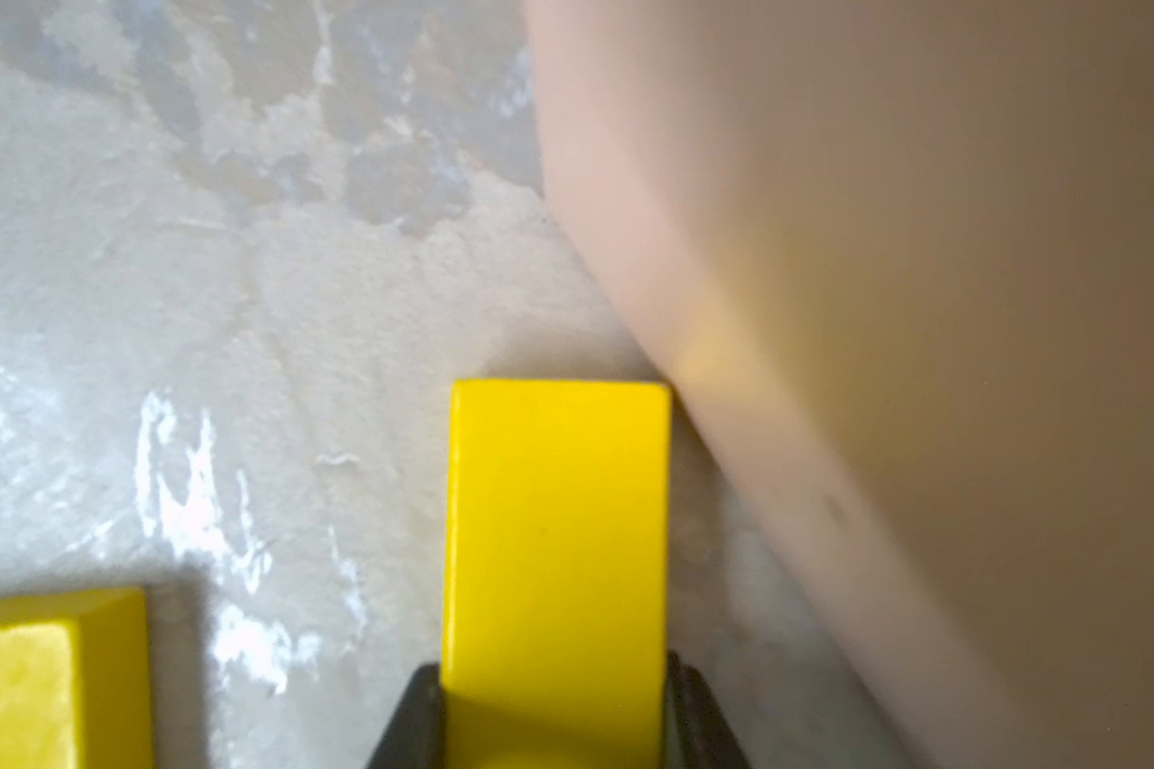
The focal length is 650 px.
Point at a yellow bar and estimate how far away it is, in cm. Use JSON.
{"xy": [555, 617], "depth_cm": 8.1}
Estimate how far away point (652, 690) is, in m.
0.080
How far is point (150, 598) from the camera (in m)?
0.101
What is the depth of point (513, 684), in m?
0.080
